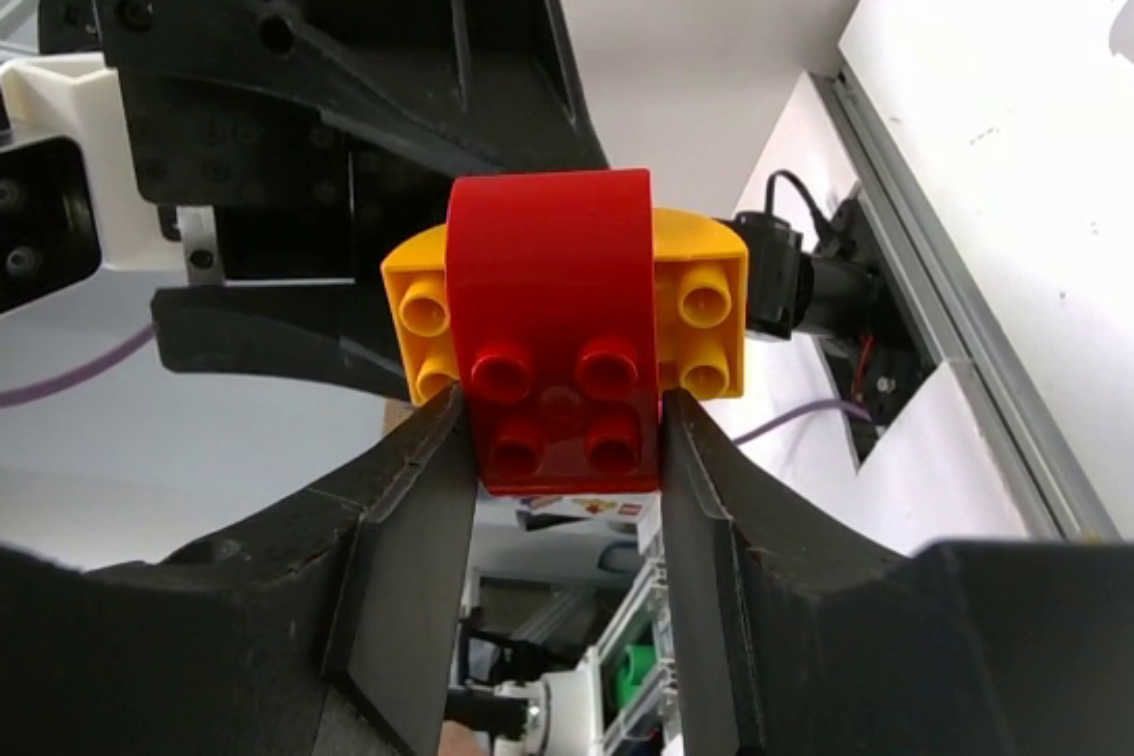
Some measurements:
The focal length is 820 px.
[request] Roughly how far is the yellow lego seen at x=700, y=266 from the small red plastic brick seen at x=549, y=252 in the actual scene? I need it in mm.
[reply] 29
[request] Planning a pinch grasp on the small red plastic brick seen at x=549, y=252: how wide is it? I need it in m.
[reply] 0.031
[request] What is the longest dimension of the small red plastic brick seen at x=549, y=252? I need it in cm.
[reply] 5.4
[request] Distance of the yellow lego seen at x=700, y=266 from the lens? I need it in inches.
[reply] 5.4
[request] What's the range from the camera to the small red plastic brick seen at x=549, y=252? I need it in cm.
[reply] 12.2
